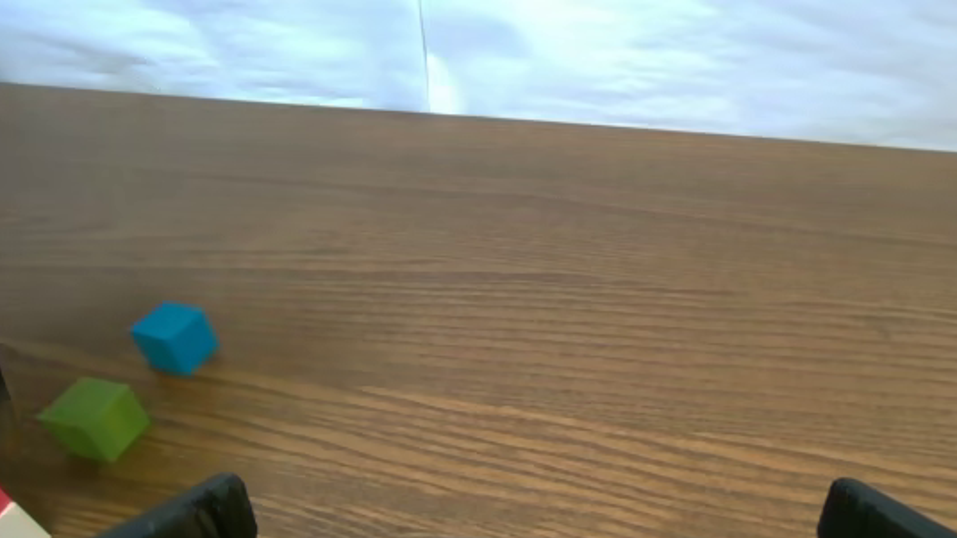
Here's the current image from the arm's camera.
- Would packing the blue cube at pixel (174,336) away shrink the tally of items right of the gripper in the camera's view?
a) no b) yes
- a)
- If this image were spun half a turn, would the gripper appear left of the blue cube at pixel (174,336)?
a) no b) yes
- b)
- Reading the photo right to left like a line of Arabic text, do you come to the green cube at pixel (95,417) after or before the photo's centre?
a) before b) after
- b)
